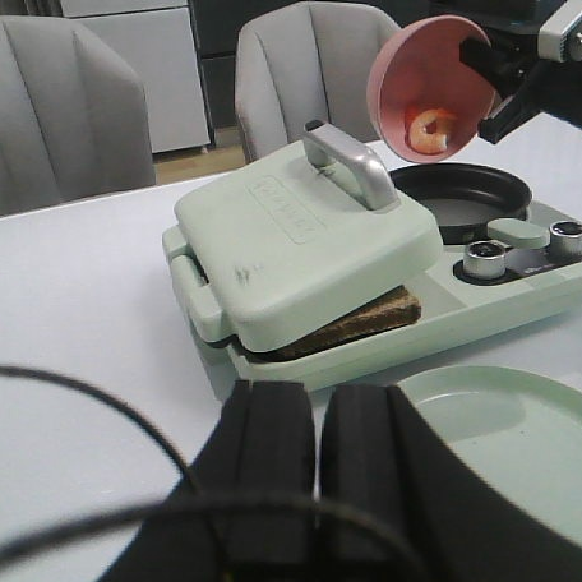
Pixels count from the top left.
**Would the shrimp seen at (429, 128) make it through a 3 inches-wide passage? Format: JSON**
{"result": true}

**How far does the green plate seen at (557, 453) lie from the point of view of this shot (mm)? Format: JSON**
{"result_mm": 416}

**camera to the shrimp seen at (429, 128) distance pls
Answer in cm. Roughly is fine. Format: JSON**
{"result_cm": 62}

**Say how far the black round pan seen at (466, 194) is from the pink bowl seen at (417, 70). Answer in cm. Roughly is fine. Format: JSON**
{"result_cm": 14}

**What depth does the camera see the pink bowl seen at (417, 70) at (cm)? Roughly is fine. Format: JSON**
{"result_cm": 60}

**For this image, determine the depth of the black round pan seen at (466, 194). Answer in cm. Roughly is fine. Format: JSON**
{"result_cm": 67}

